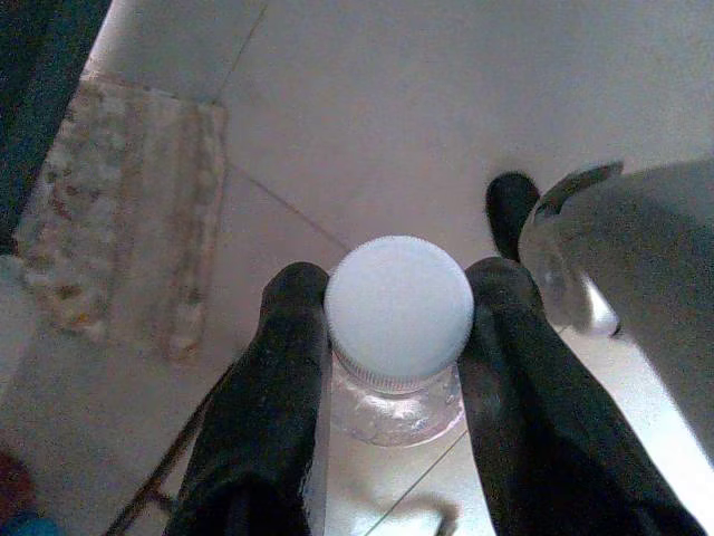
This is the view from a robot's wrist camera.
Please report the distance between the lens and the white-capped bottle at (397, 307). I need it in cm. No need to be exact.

8 centimetres

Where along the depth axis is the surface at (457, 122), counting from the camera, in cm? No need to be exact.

59 centimetres

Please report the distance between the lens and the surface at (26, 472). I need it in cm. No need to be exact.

85 centimetres

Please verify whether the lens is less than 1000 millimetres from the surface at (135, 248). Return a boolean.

true

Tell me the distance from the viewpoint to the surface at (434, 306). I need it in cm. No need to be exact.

8 centimetres

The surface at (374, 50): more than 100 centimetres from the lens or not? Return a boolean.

false

